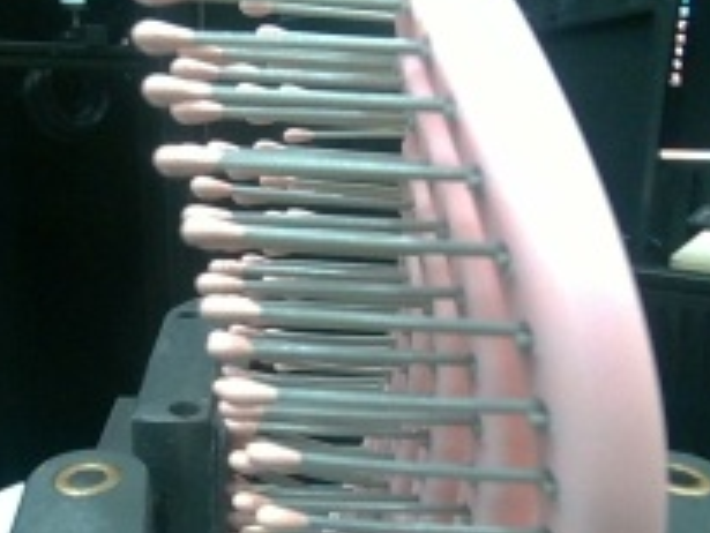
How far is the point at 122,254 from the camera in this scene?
1.396 m

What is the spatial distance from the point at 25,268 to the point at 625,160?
1.080 metres

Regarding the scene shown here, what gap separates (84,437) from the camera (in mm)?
1381

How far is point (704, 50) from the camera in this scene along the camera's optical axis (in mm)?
1357

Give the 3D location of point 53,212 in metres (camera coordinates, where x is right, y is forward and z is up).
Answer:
(-0.523, 1.263, 0.094)

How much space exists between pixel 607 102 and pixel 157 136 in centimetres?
83.1

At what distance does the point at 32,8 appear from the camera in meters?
1.157

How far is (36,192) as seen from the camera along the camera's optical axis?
122.8 cm

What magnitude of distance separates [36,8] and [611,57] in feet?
3.313

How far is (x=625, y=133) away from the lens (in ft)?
4.695

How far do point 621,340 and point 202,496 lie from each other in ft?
0.147

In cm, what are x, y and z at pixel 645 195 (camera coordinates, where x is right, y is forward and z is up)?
(50.5, 139.2, 12.3)

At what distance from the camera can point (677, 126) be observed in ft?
4.600

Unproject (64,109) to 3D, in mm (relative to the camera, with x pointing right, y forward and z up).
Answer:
(-488, 1231, 265)

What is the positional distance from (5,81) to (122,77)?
0.749 ft

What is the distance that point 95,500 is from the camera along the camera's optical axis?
0.218ft

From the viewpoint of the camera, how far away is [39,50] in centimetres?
112.9

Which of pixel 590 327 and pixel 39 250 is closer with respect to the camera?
pixel 590 327

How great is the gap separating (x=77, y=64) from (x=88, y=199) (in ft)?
0.798
